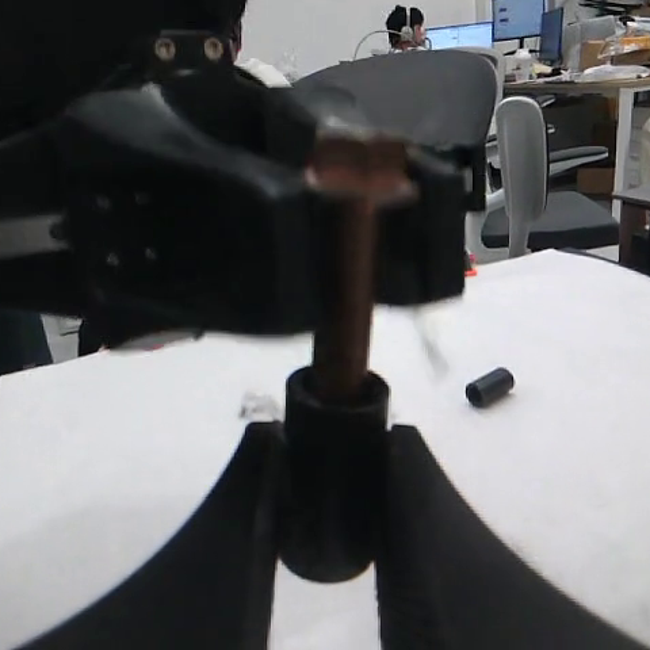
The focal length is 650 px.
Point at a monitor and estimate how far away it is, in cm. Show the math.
Location: (508, 30)
Endpoints: (493, 20), (540, 20)
Span in pixels = 540 - 493 = 47 px
Actual span ~ 28.6 cm
Depth = focal length * actual span / span in pixels = 650 * 28.6 / 47 = 395.5 cm
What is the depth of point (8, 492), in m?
0.405
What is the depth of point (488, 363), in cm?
51.3
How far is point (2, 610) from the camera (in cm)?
31.1
